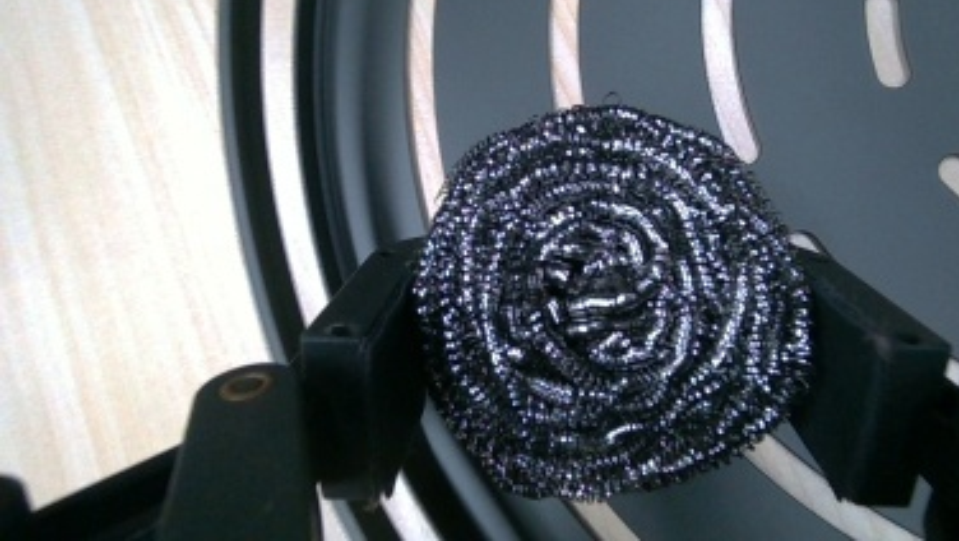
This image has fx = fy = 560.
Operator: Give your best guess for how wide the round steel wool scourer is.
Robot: 5.1 cm
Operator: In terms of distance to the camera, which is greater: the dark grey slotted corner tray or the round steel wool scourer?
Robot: the dark grey slotted corner tray
